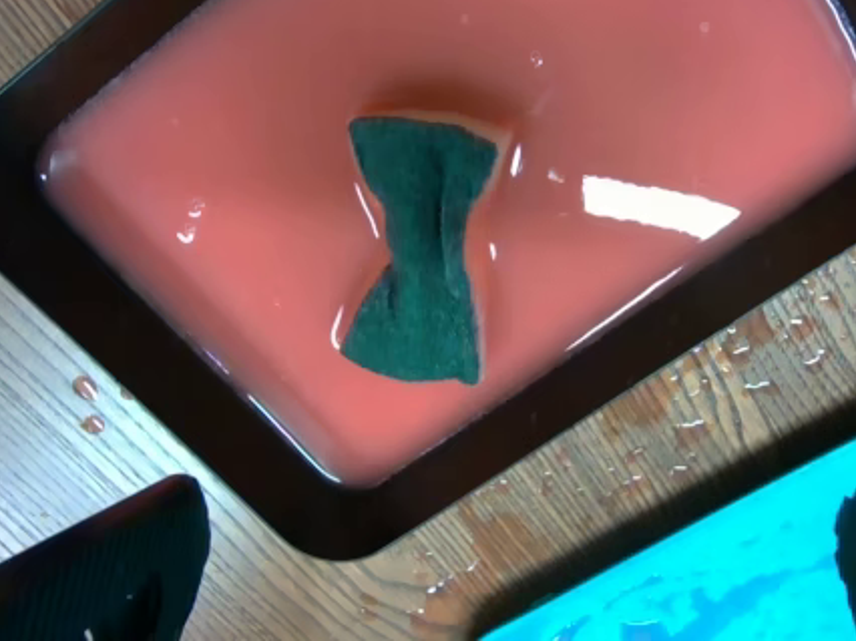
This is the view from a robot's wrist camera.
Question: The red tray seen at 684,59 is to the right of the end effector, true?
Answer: yes

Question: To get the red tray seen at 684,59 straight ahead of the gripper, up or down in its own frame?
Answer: up

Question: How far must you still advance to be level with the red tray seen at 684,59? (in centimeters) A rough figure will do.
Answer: 16 cm

